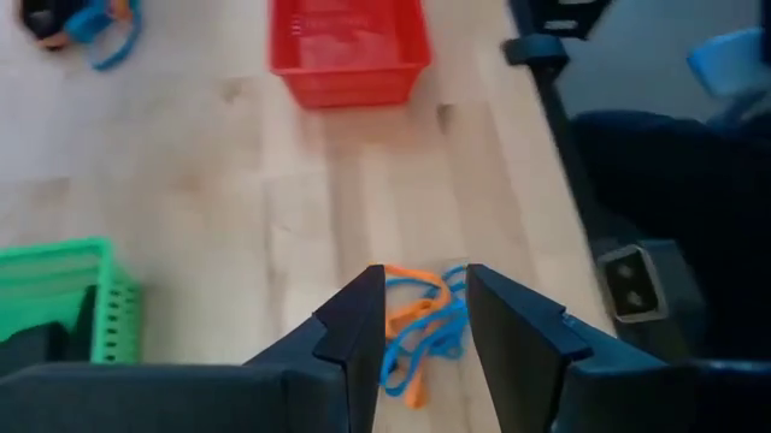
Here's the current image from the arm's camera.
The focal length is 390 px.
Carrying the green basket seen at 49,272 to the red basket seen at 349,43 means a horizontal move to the right in the frame.
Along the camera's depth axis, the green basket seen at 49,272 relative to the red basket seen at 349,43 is closer.
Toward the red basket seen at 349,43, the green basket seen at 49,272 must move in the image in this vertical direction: up.
